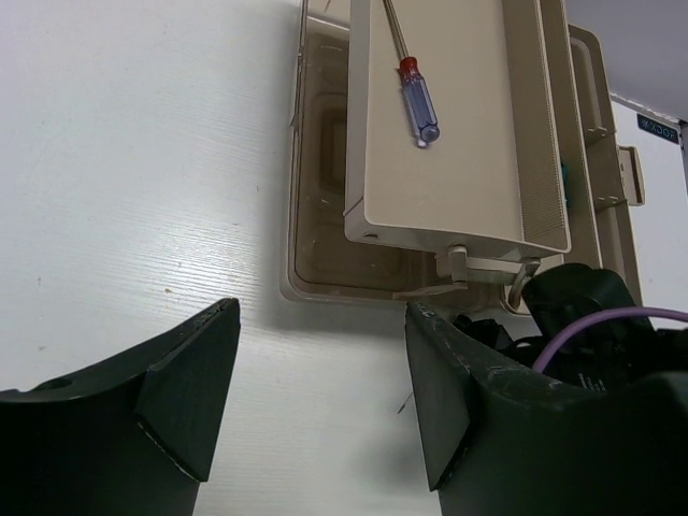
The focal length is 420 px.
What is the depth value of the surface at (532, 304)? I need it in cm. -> 34.0 cm
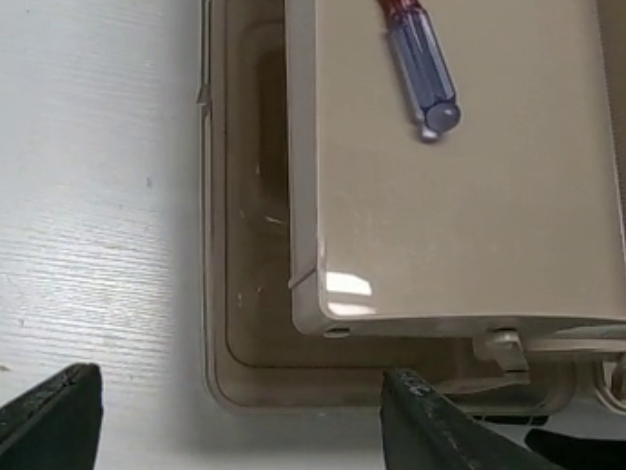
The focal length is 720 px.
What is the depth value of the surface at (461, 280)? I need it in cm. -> 30.2 cm
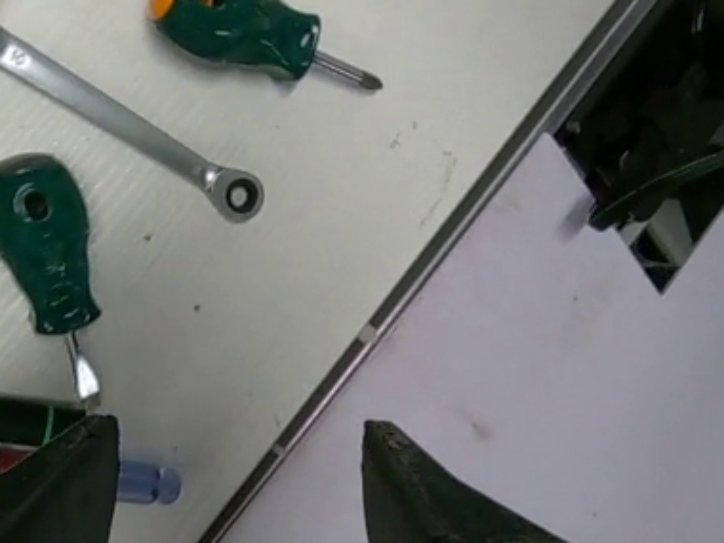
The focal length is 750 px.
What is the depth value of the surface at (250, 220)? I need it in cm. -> 30.2 cm
